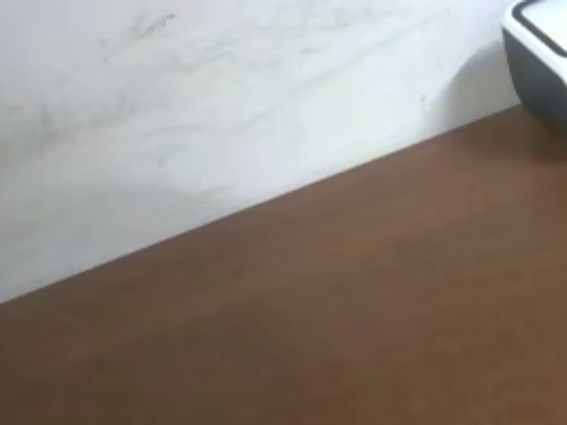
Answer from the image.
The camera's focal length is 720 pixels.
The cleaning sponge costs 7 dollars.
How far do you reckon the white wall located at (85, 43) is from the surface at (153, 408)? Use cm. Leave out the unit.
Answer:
30.2
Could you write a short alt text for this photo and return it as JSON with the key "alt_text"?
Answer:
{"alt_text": "A plain brown surface meeting a smudged white wall, with a dark and white object partly visible at the right edge"}
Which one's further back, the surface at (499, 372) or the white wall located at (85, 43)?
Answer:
white wall located at (85, 43)
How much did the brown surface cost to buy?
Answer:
Can't tell from the photo.
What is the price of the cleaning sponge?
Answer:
7 dollars
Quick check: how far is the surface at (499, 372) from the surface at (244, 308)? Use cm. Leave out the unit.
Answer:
19.1
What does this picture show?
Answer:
It shows a bare brown surface against a scuffed white wall, with part of a rounded dark grey and white object at the upper right.
